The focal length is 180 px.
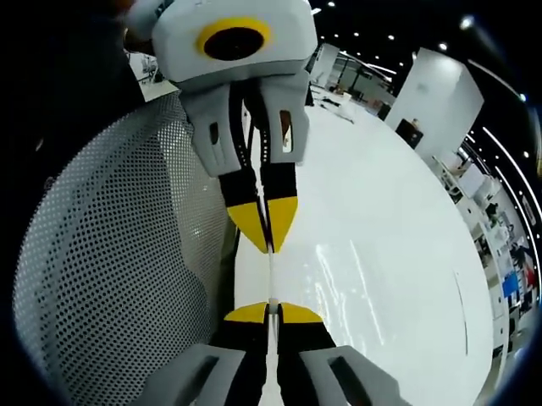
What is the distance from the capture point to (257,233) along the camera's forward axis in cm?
12.7

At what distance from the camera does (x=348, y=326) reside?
0.176 meters

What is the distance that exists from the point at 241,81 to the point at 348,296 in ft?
0.825

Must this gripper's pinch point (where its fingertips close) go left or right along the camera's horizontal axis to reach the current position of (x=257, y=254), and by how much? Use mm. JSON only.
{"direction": "left", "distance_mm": 28}

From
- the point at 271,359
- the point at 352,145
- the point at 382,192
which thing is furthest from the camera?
the point at 352,145

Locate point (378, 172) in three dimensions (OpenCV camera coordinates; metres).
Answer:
(0.315, -0.127, 0.450)

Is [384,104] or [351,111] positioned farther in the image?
[384,104]

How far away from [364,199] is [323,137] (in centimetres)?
25.0

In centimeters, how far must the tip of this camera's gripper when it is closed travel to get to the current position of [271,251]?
3.1

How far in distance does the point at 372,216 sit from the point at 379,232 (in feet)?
0.117

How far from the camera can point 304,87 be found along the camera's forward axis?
87 mm

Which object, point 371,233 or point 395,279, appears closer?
point 395,279

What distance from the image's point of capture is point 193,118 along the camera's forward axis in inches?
3.64

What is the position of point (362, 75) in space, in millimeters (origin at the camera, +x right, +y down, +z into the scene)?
(2728, -4224, 3594)

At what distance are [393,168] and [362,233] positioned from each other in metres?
0.425

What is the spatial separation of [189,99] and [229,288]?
185mm

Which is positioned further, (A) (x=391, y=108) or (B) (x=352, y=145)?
(A) (x=391, y=108)

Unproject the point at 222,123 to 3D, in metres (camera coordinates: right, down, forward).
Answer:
(-0.031, -0.057, 0.096)

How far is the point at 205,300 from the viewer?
0.530 feet

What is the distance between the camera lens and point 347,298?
20.1cm

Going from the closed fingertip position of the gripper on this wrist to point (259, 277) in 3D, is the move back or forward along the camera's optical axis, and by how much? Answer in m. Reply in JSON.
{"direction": "forward", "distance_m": 0.067}

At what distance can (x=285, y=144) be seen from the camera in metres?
0.107

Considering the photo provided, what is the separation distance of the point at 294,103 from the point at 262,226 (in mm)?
85

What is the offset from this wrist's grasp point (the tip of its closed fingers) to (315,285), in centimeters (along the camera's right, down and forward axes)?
(4.2, 3.0, 7.6)

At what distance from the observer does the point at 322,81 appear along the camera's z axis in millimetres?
4245

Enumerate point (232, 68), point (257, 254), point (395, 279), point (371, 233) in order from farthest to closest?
point (371, 233)
point (395, 279)
point (257, 254)
point (232, 68)

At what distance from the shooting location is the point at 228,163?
107mm
